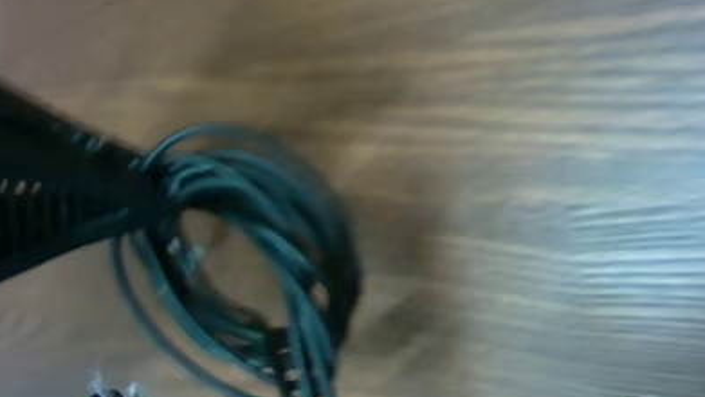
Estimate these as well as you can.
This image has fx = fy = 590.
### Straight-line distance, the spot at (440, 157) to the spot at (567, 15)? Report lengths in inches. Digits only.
3.0

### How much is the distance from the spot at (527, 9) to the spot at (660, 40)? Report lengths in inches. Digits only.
2.2

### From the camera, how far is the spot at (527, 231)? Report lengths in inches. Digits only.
9.2

